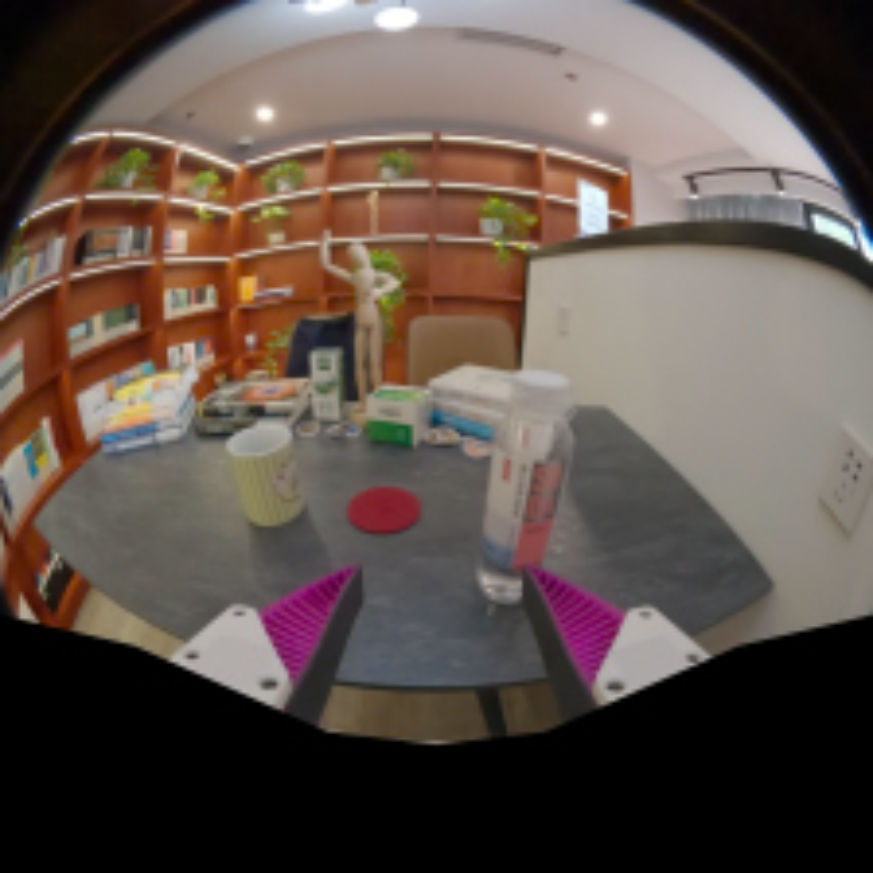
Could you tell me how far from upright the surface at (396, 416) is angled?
2 degrees

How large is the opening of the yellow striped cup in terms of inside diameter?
7 cm

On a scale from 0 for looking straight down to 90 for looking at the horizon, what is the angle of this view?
64 degrees

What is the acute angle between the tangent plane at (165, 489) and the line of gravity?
90 degrees

